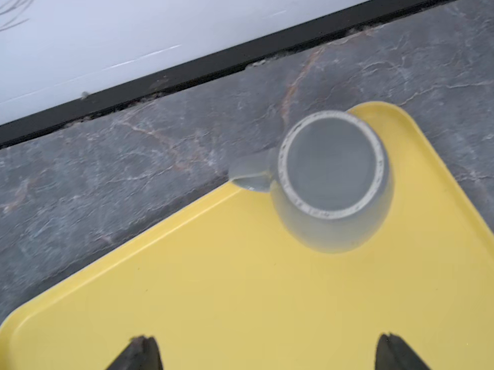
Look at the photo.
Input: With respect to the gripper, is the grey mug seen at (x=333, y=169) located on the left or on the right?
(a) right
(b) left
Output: (a)
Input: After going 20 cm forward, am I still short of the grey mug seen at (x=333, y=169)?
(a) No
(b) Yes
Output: (a)
